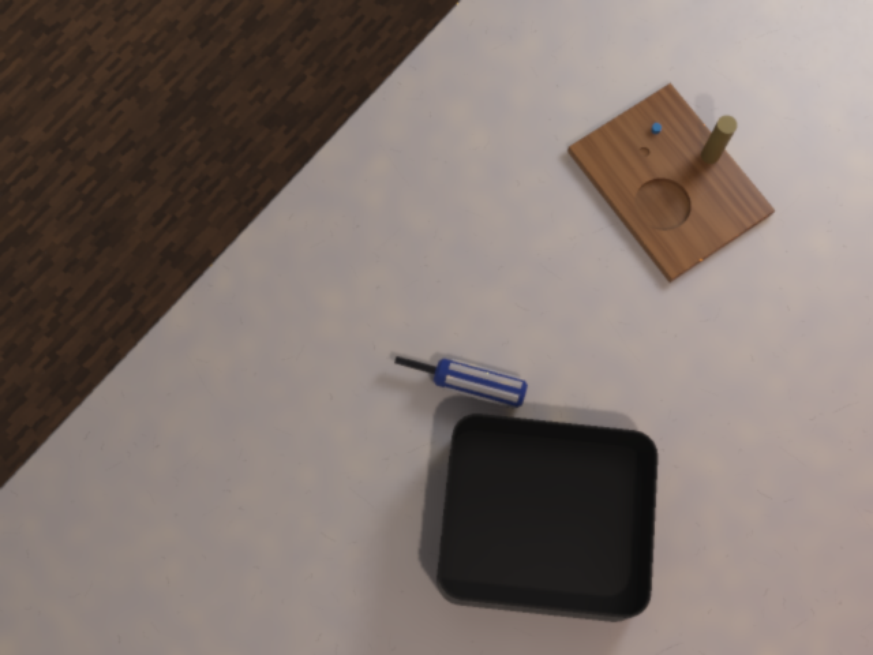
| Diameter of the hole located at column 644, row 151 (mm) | 9 |
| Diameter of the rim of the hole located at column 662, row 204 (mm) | 48 |
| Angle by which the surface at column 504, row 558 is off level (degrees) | 0 |
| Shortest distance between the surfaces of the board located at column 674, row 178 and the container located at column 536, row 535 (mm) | 143 |
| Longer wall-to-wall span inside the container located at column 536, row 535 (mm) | 152 |
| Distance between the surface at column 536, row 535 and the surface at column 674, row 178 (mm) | 325 |
